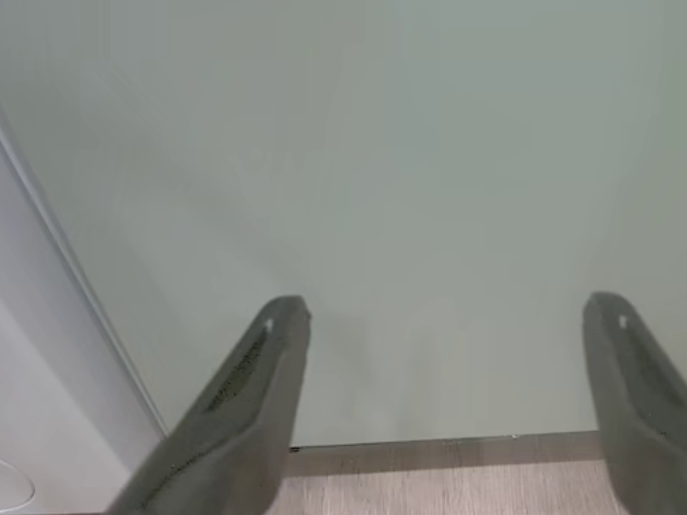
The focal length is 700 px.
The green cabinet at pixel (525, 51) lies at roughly 23.1 centimetres from the camera.
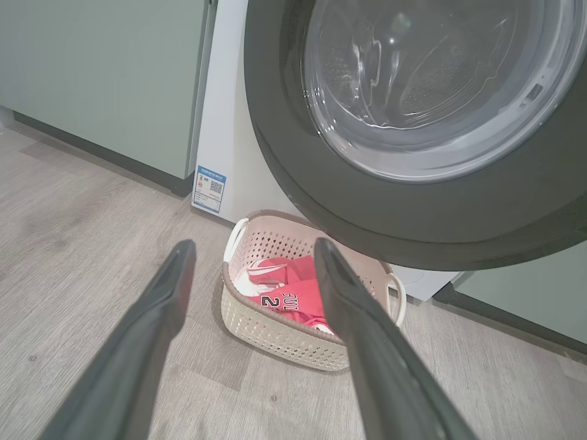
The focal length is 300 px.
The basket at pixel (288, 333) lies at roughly 45.3 centimetres from the camera.
